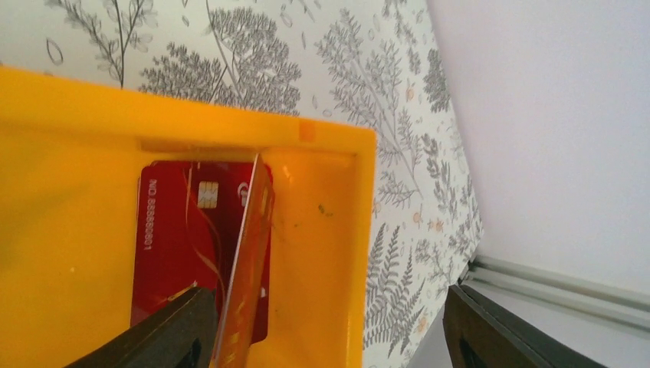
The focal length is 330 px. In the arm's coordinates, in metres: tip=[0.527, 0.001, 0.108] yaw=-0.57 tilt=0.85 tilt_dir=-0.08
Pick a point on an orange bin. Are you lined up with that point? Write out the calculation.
Orange bin: at (86, 132)
Where the gripper would land if it went straight down: (223, 255)
Error right in the image: about -0.054 m
Error up in the image: about 0.049 m
Image right, in the arm's axes = (cos(yaw), sin(yaw)) = (cos(-0.57), sin(-0.57)) = (0.842, -0.540)
Image up, in the arm's axes = (-sin(yaw), cos(yaw)) = (0.540, 0.842)
Move = error right * image right + error up * image up = -0.054 * (0.842, -0.540) + 0.049 * (0.540, 0.842) = (-0.019, 0.070) m
New position = tip + move = (0.527, 0.001) + (-0.019, 0.070) = (0.508, 0.071) m
Distance to move = sqrt((-0.019)^2 + 0.070^2) = 0.073 m
Lined up (within 0.02 m)? 0.073 >= 0.02, so no
